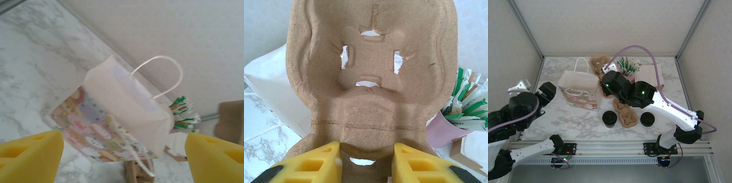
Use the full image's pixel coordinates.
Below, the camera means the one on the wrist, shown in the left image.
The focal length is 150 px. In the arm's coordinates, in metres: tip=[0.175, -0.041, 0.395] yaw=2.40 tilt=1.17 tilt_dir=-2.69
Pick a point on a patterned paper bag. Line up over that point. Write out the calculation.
Patterned paper bag: pixel (122, 114)
Spot straight below the gripper: (17, 162)
Error right in the picture ~ 0.204 m
Error up in the picture ~ 0.134 m
Picture right, in the arm's axes = (cos(yaw), sin(yaw)) = (cos(2.40), sin(2.40)) = (-0.737, 0.675)
Picture up, in the arm's axes = (-sin(yaw), cos(yaw)) = (-0.675, -0.737)
Move = error right * picture right + error up * picture up = 0.204 * (-0.737, 0.675) + 0.134 * (-0.675, -0.737) = (-0.241, 0.039) m
Goal = tip + move = (0.175, -0.041) + (-0.241, 0.039) = (-0.066, -0.002) m
Length of the move = sqrt((-0.241)**2 + 0.039**2) = 0.244 m
Lined up before moving (within 0.02 m)? 0.244 >= 0.02, so no
